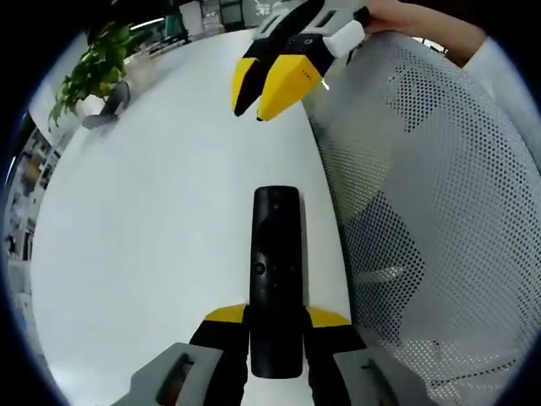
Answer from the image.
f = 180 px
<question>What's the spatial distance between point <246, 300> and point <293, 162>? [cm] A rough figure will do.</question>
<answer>13 centimetres or so.</answer>
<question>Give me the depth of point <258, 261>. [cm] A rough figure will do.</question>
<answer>Somewhere near 11 centimetres.</answer>
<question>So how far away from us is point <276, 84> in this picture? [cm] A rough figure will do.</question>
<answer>I'd say 8 centimetres.</answer>
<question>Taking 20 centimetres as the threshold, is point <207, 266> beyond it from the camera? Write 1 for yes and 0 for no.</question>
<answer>0</answer>
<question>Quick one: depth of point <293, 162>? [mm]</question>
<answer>I'd say 174 millimetres.</answer>
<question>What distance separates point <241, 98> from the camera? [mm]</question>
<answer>It's roughly 98 millimetres from the lens.</answer>
